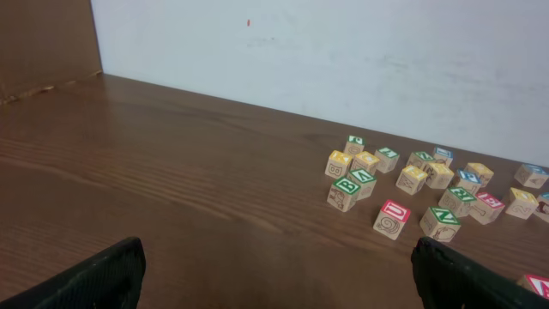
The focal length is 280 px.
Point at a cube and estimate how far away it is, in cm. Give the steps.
Location: (410, 181)
Endpoints: (406, 191), (417, 168)
Apparent span = √((417 − 406)² + (191 − 168)²) = 25 px
True span ≈ 3.9 cm
Distance = focal length × true span ÷ apparent span = 280 × 3.9 ÷ 25 = 43.7 cm
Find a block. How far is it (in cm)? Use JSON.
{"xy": [439, 223], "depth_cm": 32.8}
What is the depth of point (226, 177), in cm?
39.3
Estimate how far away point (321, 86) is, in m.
0.587
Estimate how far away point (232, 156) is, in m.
0.441
